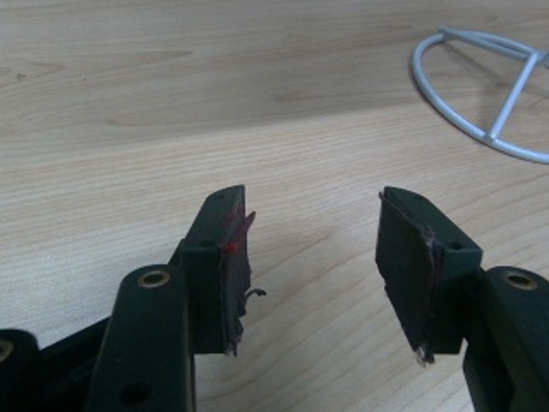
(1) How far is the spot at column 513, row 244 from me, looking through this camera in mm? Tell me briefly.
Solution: I'd say 175 millimetres.
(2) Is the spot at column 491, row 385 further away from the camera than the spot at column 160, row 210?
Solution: no
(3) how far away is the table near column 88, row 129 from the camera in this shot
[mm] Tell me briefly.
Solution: Its depth is about 179 millimetres.
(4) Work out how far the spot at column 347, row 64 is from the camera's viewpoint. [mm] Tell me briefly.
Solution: 244 millimetres from the camera.
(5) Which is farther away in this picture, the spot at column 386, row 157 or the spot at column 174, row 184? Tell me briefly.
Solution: The spot at column 386, row 157 sits farther back.
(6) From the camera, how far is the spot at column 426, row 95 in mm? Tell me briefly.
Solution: Maybe 234 millimetres.
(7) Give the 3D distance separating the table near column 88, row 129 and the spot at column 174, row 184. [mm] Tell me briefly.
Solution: 54 millimetres
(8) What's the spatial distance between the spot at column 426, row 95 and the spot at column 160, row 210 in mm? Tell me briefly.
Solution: roughly 178 millimetres
